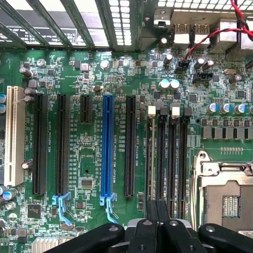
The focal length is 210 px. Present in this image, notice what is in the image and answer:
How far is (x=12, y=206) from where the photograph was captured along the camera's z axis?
194mm

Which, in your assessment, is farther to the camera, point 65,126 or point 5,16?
point 65,126

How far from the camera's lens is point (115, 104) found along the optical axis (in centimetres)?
19.5

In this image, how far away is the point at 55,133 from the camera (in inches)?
7.70

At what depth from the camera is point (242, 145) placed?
0.188 metres

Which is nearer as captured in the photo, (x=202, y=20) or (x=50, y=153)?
(x=202, y=20)

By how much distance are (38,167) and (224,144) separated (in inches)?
6.81

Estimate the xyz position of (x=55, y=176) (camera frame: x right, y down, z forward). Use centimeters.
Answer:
(-6.4, 4.6, 19.2)

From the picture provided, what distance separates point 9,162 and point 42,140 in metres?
0.032

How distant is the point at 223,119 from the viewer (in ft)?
0.623

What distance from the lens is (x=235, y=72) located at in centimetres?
18.8

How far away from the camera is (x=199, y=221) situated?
7.32 inches

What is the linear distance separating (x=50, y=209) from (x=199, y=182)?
139 millimetres

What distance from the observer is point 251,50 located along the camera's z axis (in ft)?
0.539

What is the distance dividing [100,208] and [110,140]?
6.5cm

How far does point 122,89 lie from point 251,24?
0.120 m

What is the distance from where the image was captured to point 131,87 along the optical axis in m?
0.195

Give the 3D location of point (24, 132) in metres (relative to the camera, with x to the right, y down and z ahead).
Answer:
(-0.092, 0.006, 0.195)

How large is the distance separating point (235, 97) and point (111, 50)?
0.410 ft

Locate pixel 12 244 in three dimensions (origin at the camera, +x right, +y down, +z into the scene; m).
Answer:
(-0.104, 0.108, 0.194)

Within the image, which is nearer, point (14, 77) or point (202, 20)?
point (202, 20)
